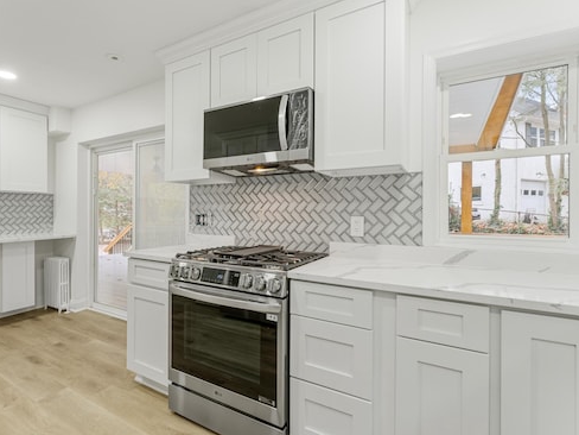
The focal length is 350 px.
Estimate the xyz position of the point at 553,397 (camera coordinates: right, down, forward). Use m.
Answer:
(0.88, 0.60, 1.25)

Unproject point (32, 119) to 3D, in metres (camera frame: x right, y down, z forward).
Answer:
(-2.90, -1.11, 3.64)

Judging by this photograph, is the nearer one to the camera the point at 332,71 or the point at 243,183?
the point at 332,71

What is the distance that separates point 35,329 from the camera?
10.9 feet

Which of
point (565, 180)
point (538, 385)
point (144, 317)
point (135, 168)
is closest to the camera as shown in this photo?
point (538, 385)

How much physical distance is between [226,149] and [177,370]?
1.39 meters

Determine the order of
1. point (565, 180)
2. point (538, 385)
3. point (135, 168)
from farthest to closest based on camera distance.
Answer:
point (135, 168)
point (565, 180)
point (538, 385)

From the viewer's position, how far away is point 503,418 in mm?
1310

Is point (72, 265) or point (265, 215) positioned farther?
point (72, 265)

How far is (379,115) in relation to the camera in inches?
71.9

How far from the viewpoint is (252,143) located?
6.82 feet

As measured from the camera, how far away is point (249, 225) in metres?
2.62

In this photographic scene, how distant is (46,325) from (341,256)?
10.8ft

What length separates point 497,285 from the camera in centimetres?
145

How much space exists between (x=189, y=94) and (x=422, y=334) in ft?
6.87

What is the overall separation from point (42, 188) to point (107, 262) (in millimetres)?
1122

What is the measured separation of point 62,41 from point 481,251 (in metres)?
3.07

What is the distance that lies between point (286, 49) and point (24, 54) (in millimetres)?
2133

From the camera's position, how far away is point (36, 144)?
12.1ft

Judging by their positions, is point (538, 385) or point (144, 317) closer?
point (538, 385)

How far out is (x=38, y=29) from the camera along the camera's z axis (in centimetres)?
219

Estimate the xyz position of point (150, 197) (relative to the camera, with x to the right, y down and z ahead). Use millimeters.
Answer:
(-1478, -209, 3522)

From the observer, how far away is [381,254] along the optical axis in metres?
2.12
